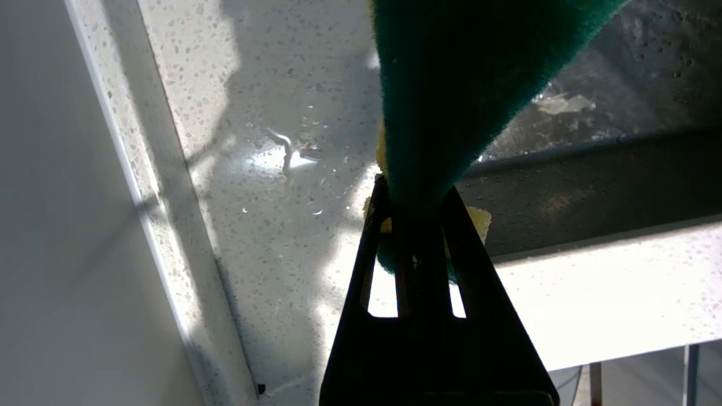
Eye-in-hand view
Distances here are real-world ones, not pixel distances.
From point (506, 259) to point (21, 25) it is 12.0 inches.
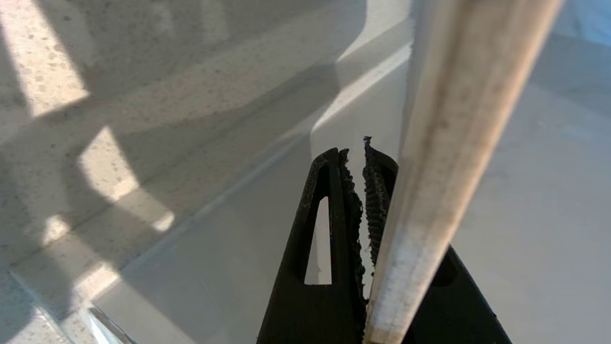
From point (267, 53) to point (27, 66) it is 7.1 inches.
